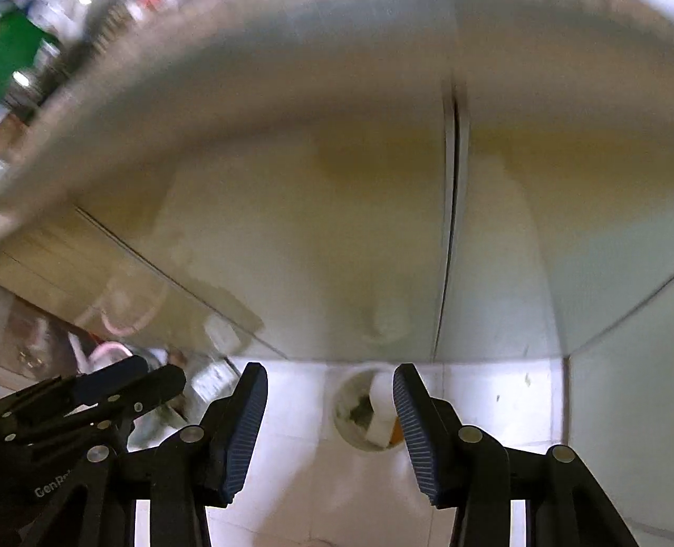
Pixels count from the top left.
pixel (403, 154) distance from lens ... 0.16 m
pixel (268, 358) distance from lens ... 0.75 m
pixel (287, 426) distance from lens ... 0.68 m
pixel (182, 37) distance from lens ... 0.09 m
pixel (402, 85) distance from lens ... 0.12 m
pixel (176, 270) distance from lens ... 0.32 m
